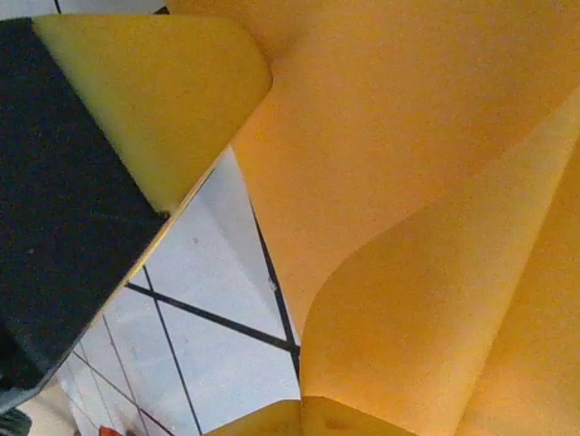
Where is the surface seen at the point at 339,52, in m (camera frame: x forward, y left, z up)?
(0.098, -0.010, 0.032)

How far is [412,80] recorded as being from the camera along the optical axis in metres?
0.09

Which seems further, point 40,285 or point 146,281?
point 146,281

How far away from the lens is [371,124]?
0.10 metres

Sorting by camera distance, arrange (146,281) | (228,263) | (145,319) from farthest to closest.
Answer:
(145,319)
(146,281)
(228,263)

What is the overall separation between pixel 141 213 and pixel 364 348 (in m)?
0.06

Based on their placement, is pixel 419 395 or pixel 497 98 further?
pixel 419 395

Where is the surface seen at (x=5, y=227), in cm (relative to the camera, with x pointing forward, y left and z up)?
(7.4, 4.2, -0.1)

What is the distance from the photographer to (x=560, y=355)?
0.08 m

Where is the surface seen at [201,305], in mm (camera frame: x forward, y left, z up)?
(189, 34, -34)

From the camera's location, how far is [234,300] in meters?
0.17

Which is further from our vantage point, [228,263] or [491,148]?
[228,263]

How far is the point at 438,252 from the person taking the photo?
9.3cm

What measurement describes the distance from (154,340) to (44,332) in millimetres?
179

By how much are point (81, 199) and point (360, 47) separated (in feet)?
0.18

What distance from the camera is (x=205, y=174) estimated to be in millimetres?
88

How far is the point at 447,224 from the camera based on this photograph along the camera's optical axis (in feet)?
0.30

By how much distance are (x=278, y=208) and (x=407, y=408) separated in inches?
2.27

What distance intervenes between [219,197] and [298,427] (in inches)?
3.48

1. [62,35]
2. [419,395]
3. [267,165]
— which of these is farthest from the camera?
[267,165]

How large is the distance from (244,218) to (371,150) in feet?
0.18

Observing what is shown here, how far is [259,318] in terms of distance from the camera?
158mm

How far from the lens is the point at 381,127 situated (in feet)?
0.32
